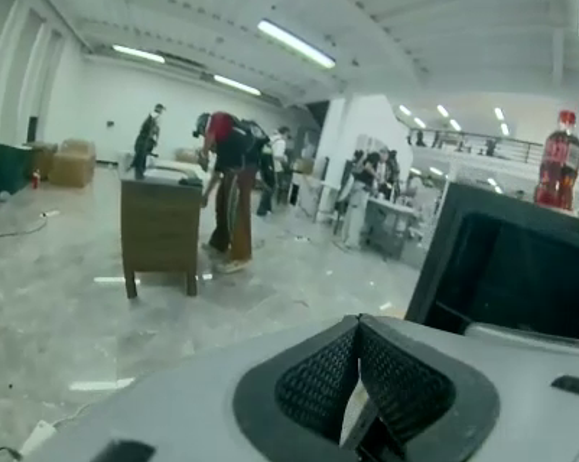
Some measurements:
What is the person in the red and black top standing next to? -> A piece of wooden furniture with legs
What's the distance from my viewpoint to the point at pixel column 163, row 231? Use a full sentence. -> In camera coordinates, the point at pixel column 163, row 231 has a depth of 1.28 meters.
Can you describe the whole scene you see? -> I see a large, bright indoor space with white walls, strip lights and a shiny pale floor, where several people are standing around tables and other furniture. A person in a red and black top leans forward near the middle, and there are brown boxes against the back left. Close to me are a grey surface, a dark screen-like panel and a bottle with a red cap on the right, with my gripper fingers at the bottom.
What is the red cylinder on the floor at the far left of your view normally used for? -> Putting out fires
